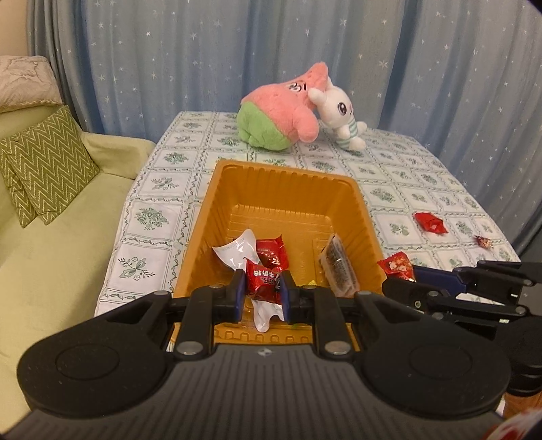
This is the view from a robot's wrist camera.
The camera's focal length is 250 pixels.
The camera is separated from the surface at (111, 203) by 83.1 cm.
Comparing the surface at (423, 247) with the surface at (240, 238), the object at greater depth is the surface at (423, 247).
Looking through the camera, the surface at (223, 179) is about 35.4 cm away.
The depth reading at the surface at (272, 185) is 37.6 cm.
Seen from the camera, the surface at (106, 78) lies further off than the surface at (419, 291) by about 69.9 cm.
